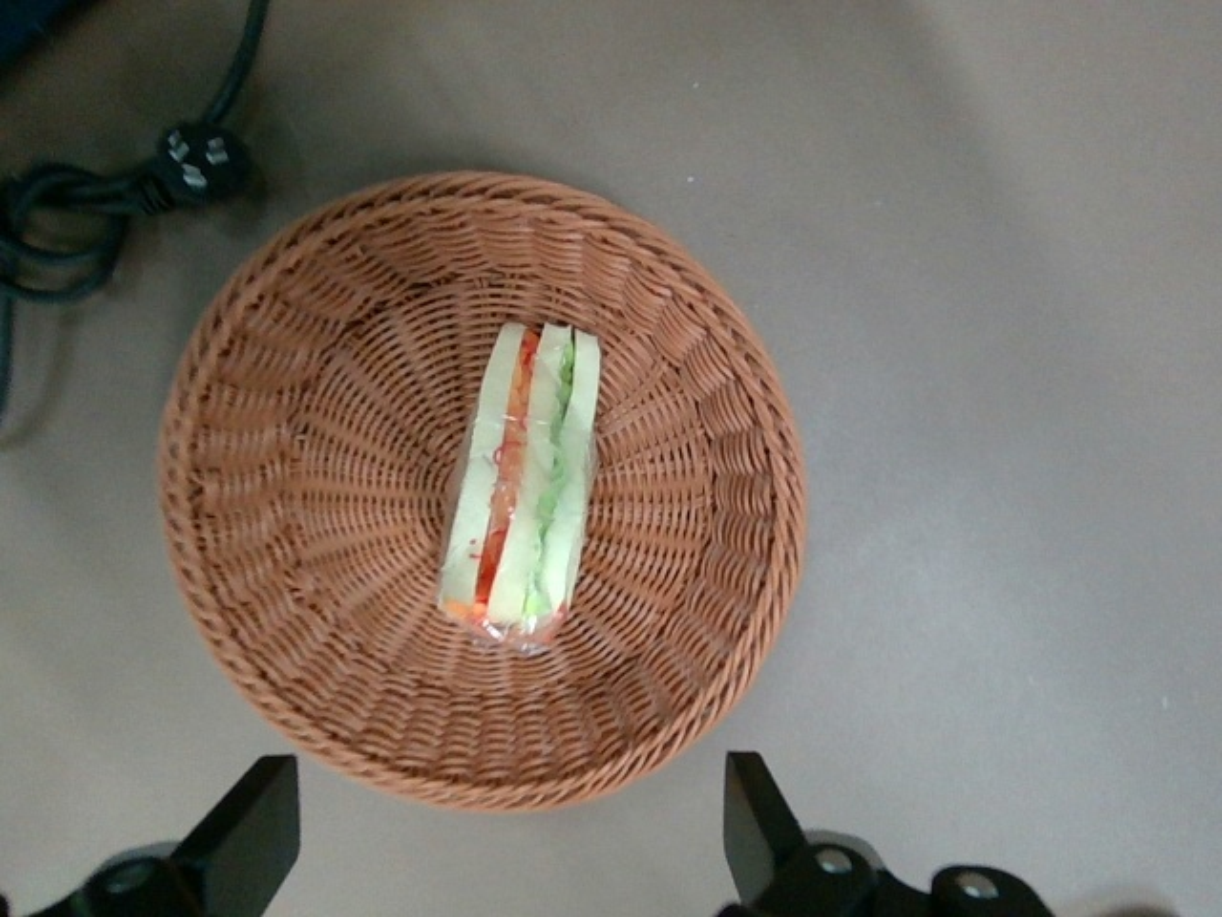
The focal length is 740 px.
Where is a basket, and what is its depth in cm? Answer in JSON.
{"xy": [266, 344], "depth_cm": 34.4}
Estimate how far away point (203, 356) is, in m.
0.327
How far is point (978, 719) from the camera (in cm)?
40.3
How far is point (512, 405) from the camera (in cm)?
31.4
